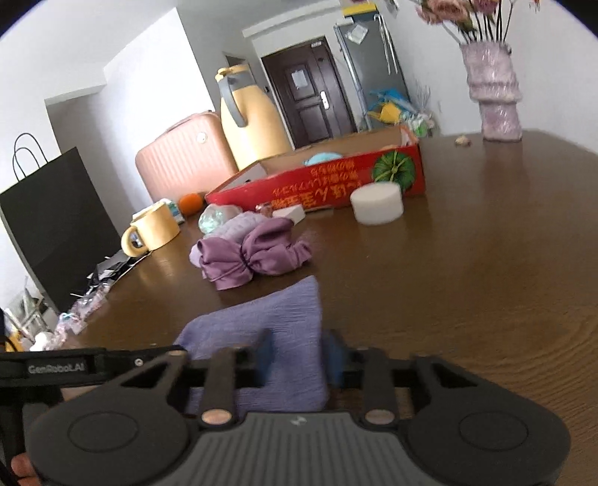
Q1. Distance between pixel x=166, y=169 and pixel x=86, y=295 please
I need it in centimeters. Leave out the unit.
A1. 41.9

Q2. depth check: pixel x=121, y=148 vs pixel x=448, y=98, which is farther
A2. pixel x=121, y=148

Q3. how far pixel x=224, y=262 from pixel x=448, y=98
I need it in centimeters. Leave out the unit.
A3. 174.8

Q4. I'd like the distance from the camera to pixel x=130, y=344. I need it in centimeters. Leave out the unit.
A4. 26.6

